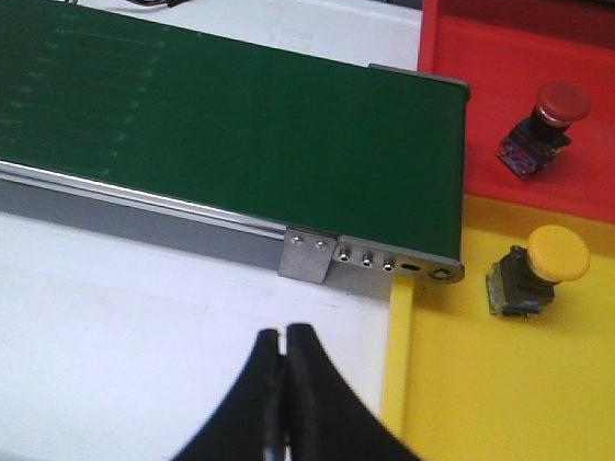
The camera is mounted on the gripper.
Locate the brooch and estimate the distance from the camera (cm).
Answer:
The camera can't see the brooch from here.
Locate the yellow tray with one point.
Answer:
column 524, row 408
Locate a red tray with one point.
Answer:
column 503, row 37
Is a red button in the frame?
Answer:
Yep
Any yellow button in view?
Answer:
Yep
